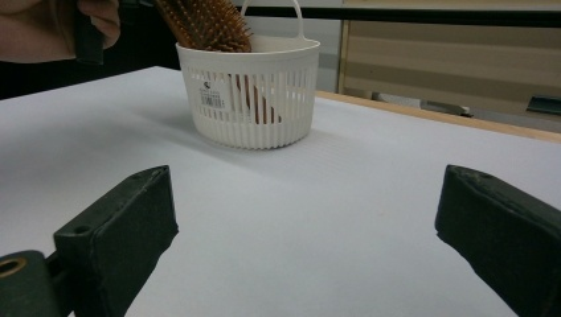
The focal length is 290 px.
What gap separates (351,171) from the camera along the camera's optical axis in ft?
0.901

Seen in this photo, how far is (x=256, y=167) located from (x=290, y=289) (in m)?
0.139

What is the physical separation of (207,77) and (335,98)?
0.939ft

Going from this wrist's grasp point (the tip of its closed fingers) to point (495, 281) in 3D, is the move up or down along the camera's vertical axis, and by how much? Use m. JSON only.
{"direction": "down", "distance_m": 0.025}

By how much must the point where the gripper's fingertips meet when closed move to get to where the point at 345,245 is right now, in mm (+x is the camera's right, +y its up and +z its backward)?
(36, -52, -82)

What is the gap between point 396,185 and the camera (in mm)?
253

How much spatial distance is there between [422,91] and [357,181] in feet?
4.161

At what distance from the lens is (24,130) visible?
0.364 metres

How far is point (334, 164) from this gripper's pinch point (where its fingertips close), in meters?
0.178

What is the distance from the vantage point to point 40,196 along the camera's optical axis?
243 millimetres

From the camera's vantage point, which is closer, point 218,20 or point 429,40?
point 218,20

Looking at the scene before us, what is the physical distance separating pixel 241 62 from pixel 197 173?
11.0 cm

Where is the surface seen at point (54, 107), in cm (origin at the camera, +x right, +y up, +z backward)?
(-34.3, 7.7, -43.4)

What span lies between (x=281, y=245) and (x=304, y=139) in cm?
16.4

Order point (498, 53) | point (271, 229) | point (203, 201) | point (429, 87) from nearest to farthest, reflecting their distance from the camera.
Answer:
1. point (271, 229)
2. point (203, 201)
3. point (498, 53)
4. point (429, 87)

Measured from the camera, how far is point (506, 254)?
0.223 feet

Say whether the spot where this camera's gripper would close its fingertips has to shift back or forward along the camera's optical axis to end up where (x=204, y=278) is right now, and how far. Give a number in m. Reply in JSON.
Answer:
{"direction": "forward", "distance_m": 0.060}

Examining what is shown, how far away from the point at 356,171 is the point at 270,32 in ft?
4.891

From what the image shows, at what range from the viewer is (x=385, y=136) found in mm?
339

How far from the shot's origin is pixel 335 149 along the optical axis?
1.023 feet

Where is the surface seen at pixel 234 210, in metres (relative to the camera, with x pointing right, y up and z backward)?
(-0.035, -0.041, -0.225)

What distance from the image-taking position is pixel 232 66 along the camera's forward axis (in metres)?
0.259

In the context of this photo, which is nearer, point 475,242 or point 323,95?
point 475,242

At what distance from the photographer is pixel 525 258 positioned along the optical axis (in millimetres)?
63

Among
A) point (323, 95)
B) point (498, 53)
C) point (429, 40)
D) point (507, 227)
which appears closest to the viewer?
point (507, 227)

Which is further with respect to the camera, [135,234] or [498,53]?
[498,53]

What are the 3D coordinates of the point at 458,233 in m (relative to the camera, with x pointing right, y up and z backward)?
(0.052, -0.022, -0.083)
